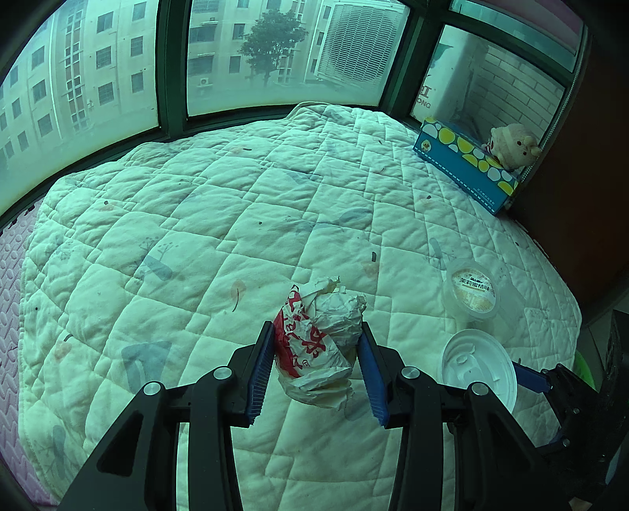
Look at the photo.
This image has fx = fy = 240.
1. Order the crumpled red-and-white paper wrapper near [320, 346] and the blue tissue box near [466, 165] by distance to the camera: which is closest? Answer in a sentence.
Of the crumpled red-and-white paper wrapper near [320, 346] and the blue tissue box near [466, 165], the lower depth value goes to the crumpled red-and-white paper wrapper.
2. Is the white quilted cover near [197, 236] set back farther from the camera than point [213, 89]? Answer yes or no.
No
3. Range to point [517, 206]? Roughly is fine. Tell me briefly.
The camera sees point [517, 206] at a depth of 376 mm.
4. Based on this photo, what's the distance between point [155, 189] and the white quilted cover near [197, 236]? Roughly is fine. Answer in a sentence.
The white quilted cover near [197, 236] lies at a distance from point [155, 189] of about 111 mm.
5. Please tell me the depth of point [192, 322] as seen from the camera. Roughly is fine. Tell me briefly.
The z-distance from the camera to point [192, 322] is 165 mm.
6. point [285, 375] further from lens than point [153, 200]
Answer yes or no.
No
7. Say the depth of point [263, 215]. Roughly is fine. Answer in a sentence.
The estimated depth of point [263, 215] from the camera is 246 mm.
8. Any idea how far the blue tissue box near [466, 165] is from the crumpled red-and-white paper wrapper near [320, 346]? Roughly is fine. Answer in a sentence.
The straight-line distance between the blue tissue box near [466, 165] and the crumpled red-and-white paper wrapper near [320, 346] is 443 mm.
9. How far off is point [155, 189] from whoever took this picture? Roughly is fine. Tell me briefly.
Point [155, 189] sits 243 mm from the camera.
